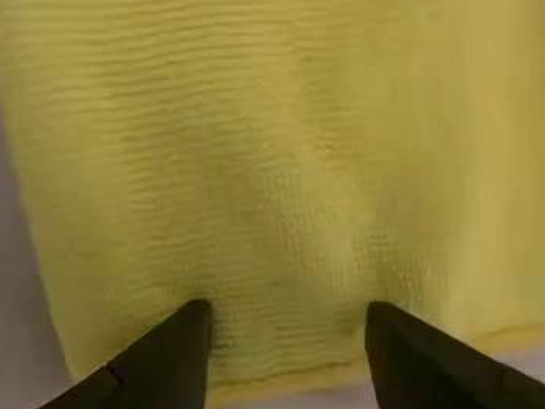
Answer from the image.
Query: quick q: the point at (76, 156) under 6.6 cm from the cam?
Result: nope
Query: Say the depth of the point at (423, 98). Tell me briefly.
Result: From the viewpoint of this photo, the point at (423, 98) is 10.9 cm away.
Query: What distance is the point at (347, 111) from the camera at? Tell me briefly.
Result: The distance from the camera to the point at (347, 111) is 10.5 cm.
